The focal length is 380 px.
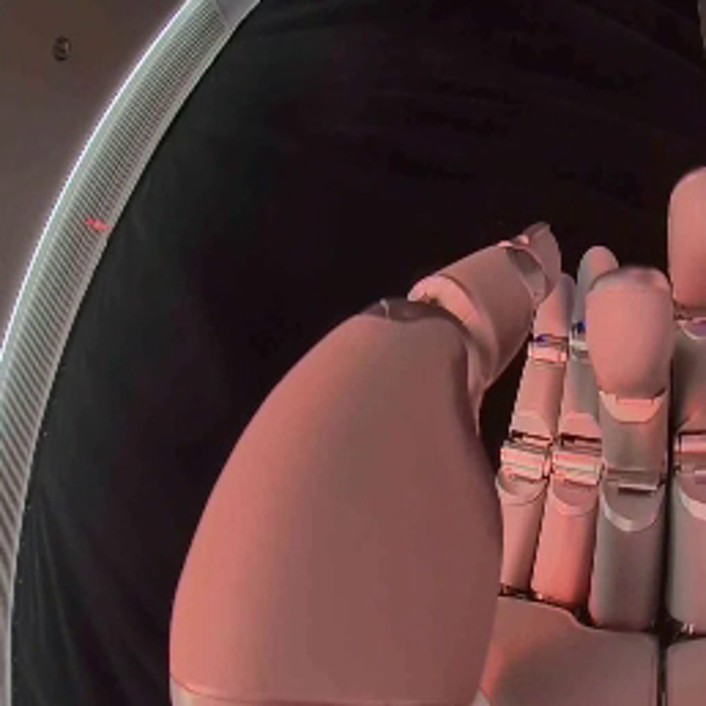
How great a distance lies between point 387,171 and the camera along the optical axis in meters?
0.73

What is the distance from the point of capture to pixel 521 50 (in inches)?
27.68

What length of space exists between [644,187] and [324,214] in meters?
0.63

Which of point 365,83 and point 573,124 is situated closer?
point 573,124

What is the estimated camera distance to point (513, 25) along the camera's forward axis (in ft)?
2.39

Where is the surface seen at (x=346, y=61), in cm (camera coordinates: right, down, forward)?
(-4.9, -58.9, 86.8)

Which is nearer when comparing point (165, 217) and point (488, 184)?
point (488, 184)

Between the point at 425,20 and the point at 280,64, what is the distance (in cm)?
40.6

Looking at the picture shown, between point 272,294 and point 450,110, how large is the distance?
1.549ft

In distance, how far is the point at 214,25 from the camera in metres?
1.08

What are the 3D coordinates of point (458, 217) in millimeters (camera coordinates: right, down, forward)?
(184, -200, 648)

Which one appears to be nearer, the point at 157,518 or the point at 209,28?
the point at 157,518

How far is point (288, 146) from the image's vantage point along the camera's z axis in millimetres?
845

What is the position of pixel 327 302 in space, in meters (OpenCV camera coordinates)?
(-0.048, -0.074, 0.695)

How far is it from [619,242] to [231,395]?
2.475ft

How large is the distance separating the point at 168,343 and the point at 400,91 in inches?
26.70

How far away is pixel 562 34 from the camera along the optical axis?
678 mm

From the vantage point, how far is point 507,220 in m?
0.61

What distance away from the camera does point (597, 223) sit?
21.90 inches

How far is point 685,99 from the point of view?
538 mm

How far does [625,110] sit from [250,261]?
83.2 centimetres
